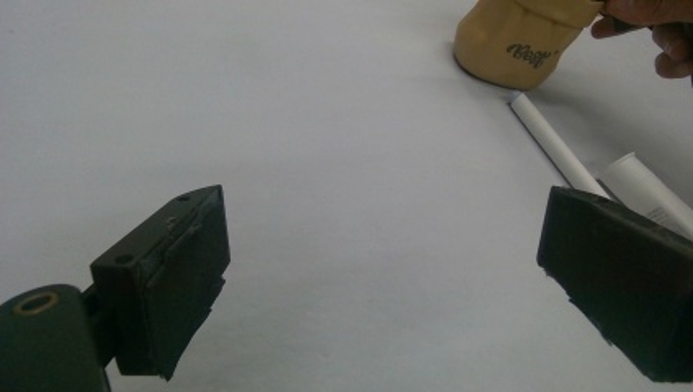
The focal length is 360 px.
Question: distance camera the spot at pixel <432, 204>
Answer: Around 0.191 m

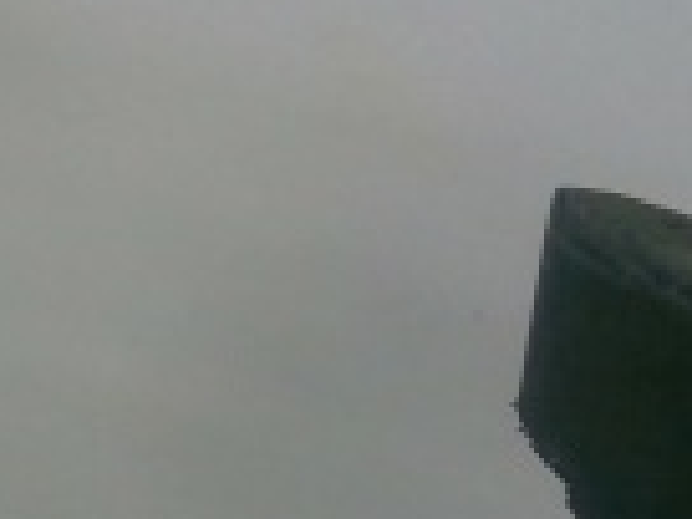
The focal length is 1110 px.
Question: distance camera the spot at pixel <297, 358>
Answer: Around 0.176 m

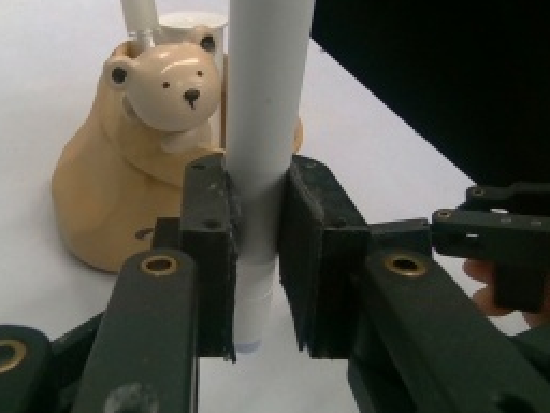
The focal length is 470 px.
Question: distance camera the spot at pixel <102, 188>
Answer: Around 0.161 m

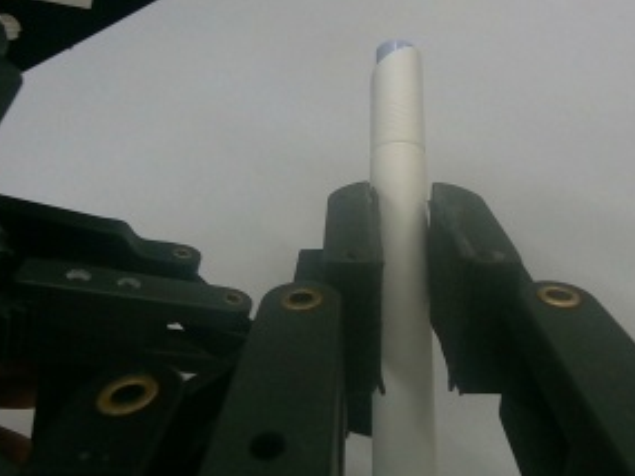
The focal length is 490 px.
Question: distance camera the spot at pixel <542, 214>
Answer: Around 0.193 m

